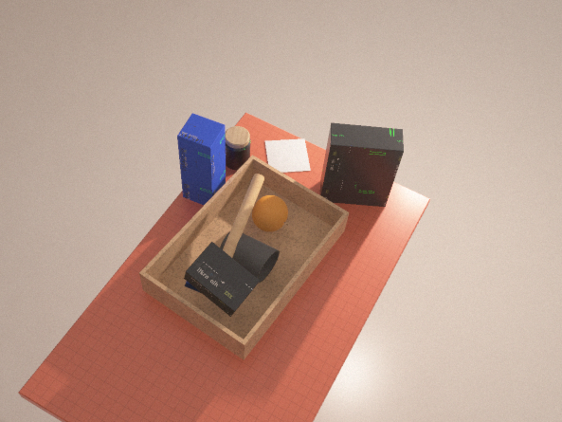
- Looking at this photo, what's the depth of the cup at (254, 256)? Round it. Say it as you would aloud.
- One hundred forty-one centimetres.
- Depth comparison between the point at (158, 223) and the point at (208, 269): which is farther?
- The point at (158, 223).
- What depth would a depth sensor at the camera report for the tile at (288, 155)? Round it. Say it as you would aloud.
- One hundred sixty-six centimetres.
- Guess how far the box at (360, 164) is from the lens. Round it. Say it as you would aloud.
- One hundred forty-seven centimetres.
